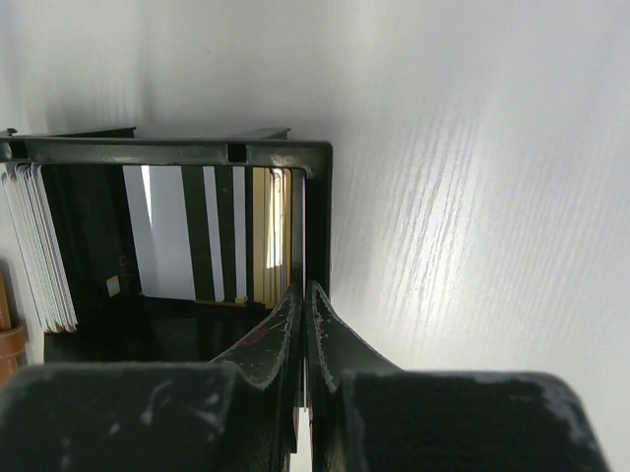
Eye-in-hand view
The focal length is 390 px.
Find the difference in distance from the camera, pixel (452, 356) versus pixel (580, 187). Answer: approx. 4.2 centimeters
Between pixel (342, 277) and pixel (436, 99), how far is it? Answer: approx. 11.4 centimeters
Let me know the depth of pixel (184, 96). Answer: approx. 21.4 centimeters
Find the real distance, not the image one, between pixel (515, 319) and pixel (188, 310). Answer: approx. 19.8 centimeters
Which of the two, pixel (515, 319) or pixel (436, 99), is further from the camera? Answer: pixel (515, 319)
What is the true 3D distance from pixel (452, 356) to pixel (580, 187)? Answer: approx. 12.4 centimeters
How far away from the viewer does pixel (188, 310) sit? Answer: approx. 23.0 centimeters
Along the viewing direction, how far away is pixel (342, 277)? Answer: approx. 23.9 centimeters
